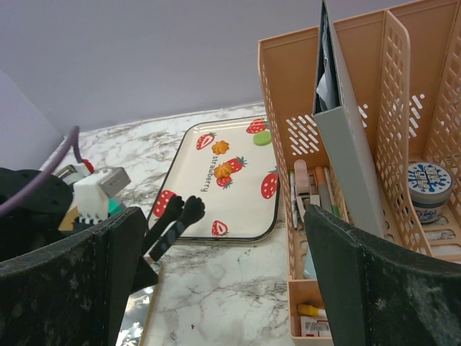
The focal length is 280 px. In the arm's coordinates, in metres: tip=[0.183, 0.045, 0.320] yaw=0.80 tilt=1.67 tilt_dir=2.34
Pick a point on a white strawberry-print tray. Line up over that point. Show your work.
White strawberry-print tray: pixel (240, 201)
Spot straight below the gripper: below the image
Error right in the image ~ -0.064 m
Error up in the image ~ 0.271 m
Image right, in the arm's axes = (cos(yaw), sin(yaw)) = (cos(0.80), sin(0.80)) = (0.697, 0.717)
Image up, in the arm's axes = (-sin(yaw), cos(yaw)) = (-0.717, 0.697)
Move = error right * image right + error up * image up = -0.064 * (0.697, 0.717) + 0.271 * (-0.717, 0.697) = (-0.239, 0.143) m
Goal = tip + move = (0.183, 0.045) + (-0.239, 0.143) = (-0.056, 0.188) m
Length of the move = sqrt((-0.239)**2 + 0.143**2) = 0.279 m
Lined up to begin with (within 0.02 m)? 0.279 >= 0.02, so no
